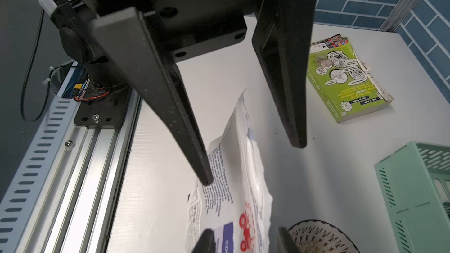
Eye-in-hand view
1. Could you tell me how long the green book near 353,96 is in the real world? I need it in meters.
I'd say 0.194 m.
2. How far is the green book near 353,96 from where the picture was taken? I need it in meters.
Its depth is about 0.435 m.
